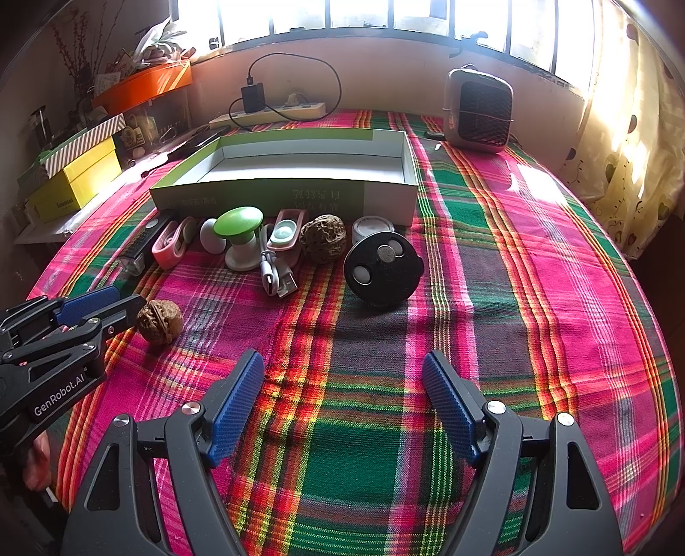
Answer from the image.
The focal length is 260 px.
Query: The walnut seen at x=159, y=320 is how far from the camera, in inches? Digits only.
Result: 4.5
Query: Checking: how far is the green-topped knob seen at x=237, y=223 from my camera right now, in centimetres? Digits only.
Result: 15.1
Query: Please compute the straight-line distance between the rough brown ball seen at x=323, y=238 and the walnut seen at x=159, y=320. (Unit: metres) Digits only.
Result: 0.103
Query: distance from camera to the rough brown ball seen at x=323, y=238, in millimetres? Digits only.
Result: 150
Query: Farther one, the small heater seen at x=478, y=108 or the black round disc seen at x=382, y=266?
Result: small heater
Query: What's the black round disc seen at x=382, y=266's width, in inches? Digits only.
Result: 1.6
